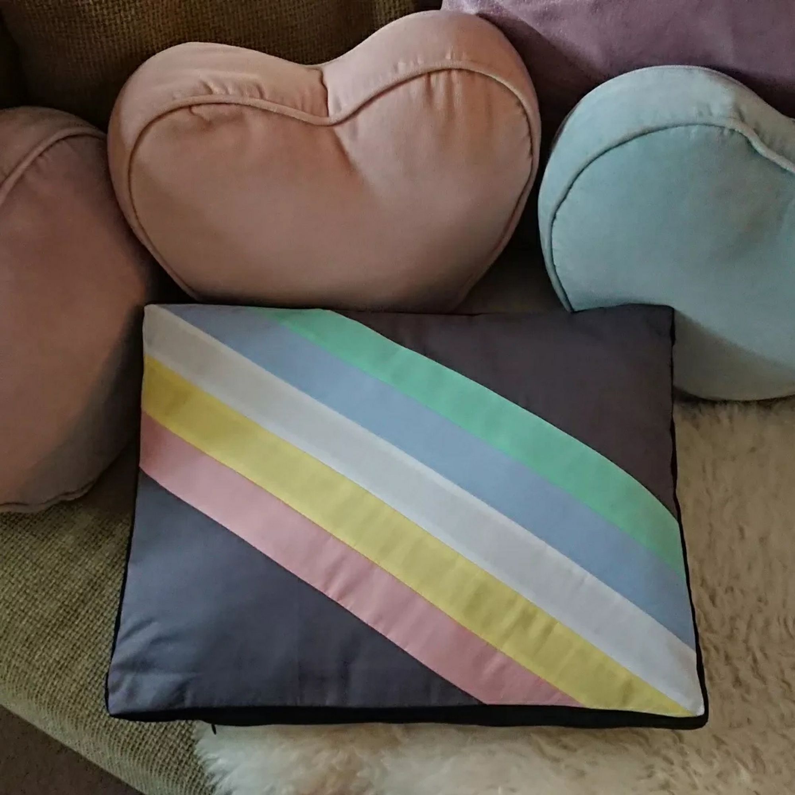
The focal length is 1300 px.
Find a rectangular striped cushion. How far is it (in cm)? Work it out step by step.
Position in the image: (408, 520)
Edges: (136, 515), (679, 524)
Apparent size = √((679 - 136)² + (524 - 515)²) = 543 px
Actual size ≈ 41.0 cm
Depth = focal length × actual size / apparent size = 1300 × 41.0 / 543 = 98.2 cm
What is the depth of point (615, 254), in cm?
103.1
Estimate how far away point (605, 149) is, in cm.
98.3
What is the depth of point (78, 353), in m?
1.024
